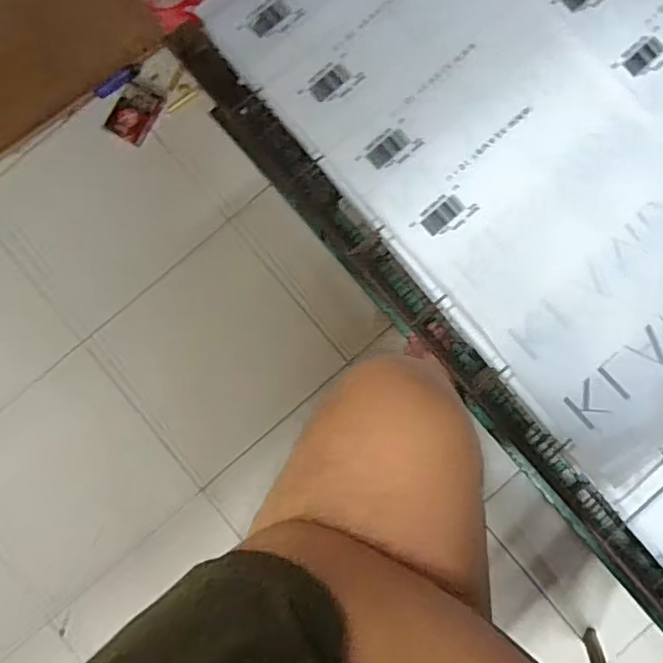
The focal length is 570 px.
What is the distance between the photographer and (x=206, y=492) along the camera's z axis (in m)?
0.944

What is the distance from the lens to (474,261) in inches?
23.11

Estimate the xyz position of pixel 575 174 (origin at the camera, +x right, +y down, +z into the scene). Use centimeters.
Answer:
(26.5, -17.1, 56.9)

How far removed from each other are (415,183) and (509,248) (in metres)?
0.124

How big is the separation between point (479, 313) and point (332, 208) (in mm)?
283

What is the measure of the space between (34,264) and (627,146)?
3.086 ft

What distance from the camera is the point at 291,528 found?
317 millimetres

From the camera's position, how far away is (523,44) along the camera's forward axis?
0.574m

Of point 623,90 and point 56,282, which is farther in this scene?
point 56,282

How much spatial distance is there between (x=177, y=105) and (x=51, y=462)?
0.626 m

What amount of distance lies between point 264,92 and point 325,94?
75 millimetres

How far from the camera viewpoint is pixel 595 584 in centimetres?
88.3

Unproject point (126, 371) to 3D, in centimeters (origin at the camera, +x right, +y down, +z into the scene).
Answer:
(-31.9, 5.6, 97.0)

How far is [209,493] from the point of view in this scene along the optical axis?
943mm

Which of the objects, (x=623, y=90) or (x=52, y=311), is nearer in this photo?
(x=623, y=90)

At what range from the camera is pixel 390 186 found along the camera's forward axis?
1.966 ft

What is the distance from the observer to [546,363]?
588 mm

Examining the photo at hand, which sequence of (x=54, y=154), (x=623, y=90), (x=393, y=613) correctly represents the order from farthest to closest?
(x=54, y=154), (x=623, y=90), (x=393, y=613)

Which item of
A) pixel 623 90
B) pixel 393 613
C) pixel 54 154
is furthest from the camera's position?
pixel 54 154

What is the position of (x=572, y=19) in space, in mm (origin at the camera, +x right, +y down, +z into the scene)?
(269, -349, 568)

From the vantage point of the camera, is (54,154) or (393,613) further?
(54,154)

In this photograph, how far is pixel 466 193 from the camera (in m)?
0.584

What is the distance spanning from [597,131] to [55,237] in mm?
881
